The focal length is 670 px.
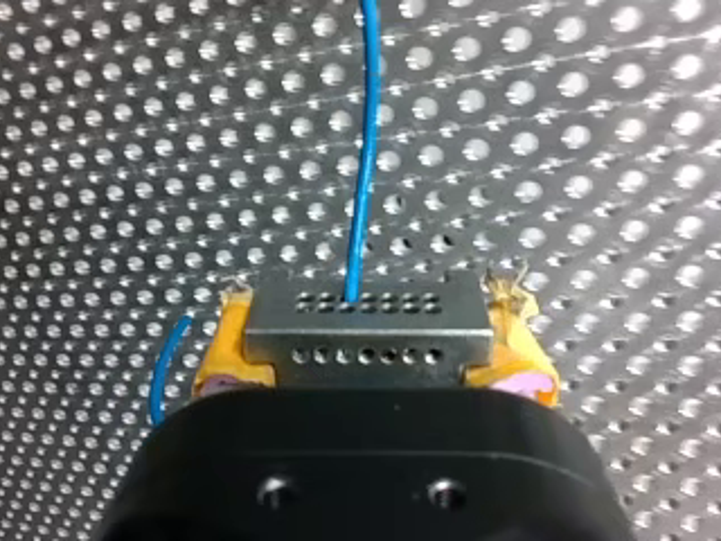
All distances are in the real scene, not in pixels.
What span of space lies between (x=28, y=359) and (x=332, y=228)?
0.252 m

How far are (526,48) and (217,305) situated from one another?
20.8cm

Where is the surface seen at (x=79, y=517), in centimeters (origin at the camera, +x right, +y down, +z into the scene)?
(-20.3, 17.8, 48.9)

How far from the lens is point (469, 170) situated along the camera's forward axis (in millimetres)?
291

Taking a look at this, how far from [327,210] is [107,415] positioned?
227 millimetres

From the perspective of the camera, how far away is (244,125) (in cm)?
32.6

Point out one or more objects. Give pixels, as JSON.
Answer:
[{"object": "connector", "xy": [366, 318]}]

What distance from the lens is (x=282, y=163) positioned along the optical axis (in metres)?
0.325

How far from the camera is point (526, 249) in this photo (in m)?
0.293

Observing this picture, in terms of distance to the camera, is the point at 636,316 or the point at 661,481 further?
the point at 661,481

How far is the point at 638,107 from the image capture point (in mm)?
258

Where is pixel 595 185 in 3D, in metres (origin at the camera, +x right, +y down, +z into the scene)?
(0.095, -0.034, 0.273)

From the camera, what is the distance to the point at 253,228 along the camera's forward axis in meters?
0.344

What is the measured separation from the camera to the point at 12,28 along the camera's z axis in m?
0.360

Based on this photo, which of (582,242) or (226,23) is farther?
(226,23)

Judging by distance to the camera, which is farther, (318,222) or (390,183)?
(318,222)

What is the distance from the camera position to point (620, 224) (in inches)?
10.84

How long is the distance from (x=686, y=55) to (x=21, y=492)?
51.5 centimetres
